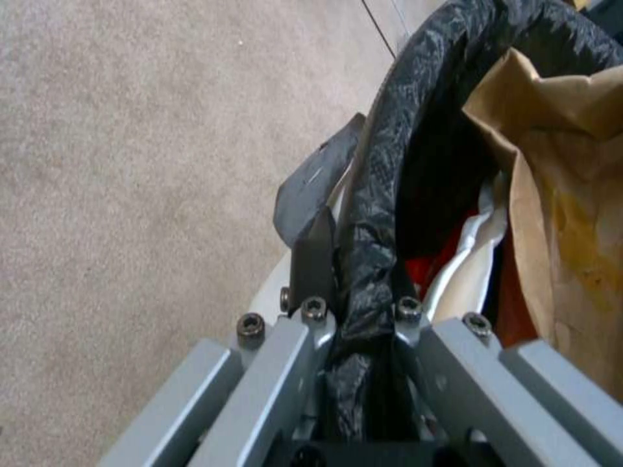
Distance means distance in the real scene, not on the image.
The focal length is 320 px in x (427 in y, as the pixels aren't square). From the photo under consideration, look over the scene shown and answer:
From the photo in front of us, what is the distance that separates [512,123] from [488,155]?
1.5 cm

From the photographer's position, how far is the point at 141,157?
0.483 metres

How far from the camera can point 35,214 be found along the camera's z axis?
1.233 feet

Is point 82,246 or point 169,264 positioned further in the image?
point 169,264

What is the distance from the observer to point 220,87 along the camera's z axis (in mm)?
638

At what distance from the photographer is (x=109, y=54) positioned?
50.0cm

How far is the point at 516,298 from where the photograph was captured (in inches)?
5.33

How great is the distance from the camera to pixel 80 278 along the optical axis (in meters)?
0.387

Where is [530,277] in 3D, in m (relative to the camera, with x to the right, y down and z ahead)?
(0.095, 0.014, 0.136)

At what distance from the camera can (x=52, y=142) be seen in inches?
16.12

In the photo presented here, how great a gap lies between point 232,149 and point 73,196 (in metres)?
0.270

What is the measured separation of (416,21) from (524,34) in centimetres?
186.0

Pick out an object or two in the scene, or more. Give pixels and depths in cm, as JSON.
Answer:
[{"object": "bag liner", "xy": [389, 162], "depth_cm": 9.5}]

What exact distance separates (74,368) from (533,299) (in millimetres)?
441

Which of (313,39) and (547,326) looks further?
(313,39)

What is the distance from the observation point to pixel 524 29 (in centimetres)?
13.6

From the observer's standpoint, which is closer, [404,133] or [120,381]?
[404,133]

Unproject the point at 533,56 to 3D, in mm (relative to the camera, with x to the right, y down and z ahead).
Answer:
(103, -62, 145)
